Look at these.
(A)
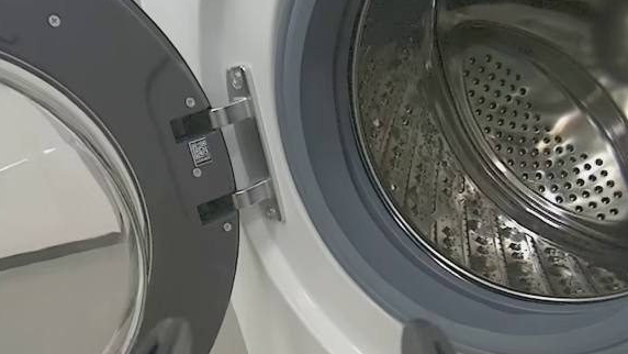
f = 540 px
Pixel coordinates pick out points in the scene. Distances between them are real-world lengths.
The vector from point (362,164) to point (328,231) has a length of 7.1 centimetres.
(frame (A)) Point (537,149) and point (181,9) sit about 41.8 centimetres from each other.
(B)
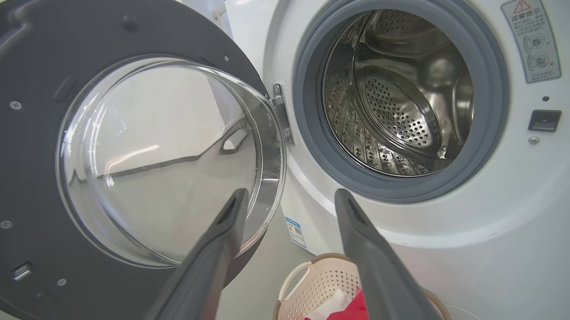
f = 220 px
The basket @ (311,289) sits 46.5 centimetres from the camera.
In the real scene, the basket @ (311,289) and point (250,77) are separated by 44.9 centimetres, point to point.
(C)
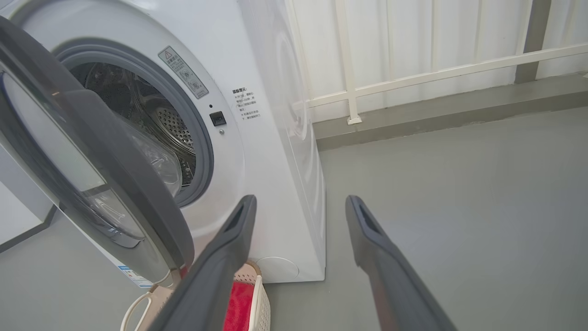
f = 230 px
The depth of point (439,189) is 70.8 centimetres.
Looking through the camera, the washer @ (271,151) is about 35.2 centimetres away.
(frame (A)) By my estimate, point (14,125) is 34.4 centimetres from the camera.
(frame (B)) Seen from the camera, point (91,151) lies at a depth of 21.3 centimetres.
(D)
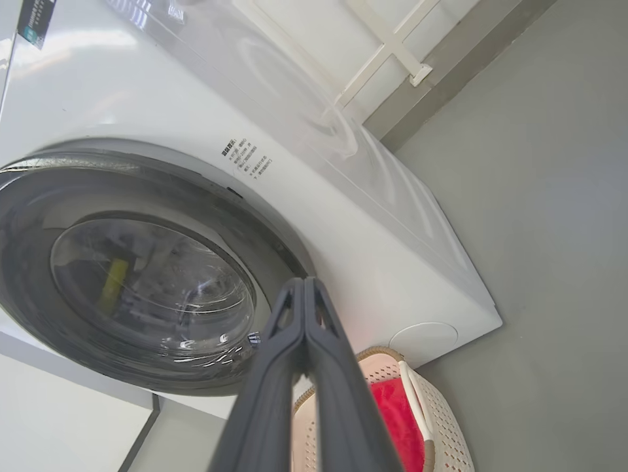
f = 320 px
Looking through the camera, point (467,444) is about 43.4 centimetres away.
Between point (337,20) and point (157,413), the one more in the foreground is point (337,20).
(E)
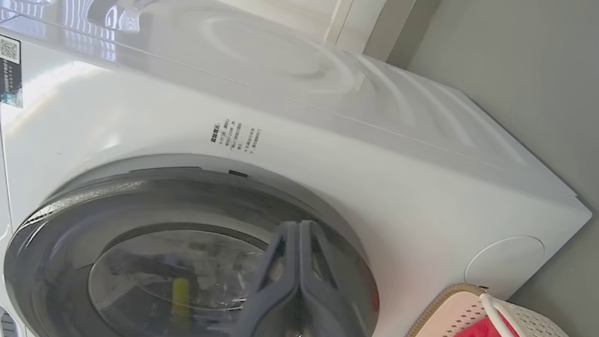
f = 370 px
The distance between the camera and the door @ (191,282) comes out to 51.0 centimetres.
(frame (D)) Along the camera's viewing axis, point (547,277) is 48.3 centimetres out.
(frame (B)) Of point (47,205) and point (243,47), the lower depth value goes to point (47,205).
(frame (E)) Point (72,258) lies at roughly 39.9 centimetres from the camera.
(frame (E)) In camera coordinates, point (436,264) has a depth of 46.3 centimetres.
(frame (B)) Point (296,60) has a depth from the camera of 37.9 centimetres.
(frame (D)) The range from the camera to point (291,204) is 34.8 centimetres.
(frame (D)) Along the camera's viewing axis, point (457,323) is 46.8 centimetres out.
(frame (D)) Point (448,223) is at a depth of 64.2 centimetres.
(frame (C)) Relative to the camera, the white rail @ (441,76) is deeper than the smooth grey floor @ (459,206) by 34.6 centimetres.
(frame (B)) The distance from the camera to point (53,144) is 18.5 centimetres.
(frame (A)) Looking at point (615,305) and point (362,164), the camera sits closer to point (615,305).
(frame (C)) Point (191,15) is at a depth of 27.2 centimetres.
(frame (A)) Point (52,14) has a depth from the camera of 35.6 centimetres.
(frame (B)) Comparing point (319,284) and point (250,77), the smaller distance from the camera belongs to point (250,77).
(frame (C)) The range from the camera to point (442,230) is 57.4 centimetres.
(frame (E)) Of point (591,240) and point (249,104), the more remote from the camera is point (591,240).
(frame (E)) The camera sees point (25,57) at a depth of 30.0 centimetres.
